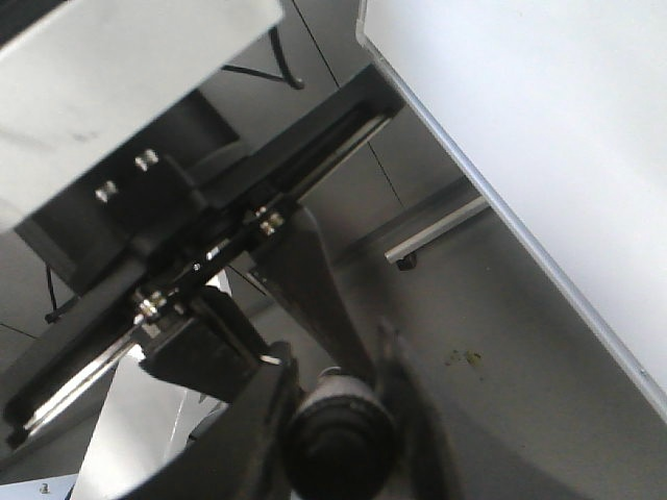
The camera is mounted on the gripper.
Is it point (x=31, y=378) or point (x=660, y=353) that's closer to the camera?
Should be point (x=31, y=378).
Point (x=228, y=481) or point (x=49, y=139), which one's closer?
Going with point (x=228, y=481).
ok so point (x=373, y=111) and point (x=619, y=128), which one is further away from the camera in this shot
Point (x=619, y=128) is further.
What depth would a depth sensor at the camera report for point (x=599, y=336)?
Close to 43.2 centimetres.
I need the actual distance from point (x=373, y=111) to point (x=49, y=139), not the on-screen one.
About 10.7 centimetres apart.
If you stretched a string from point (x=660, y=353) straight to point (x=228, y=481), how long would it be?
Somewhere around 41.2 centimetres.
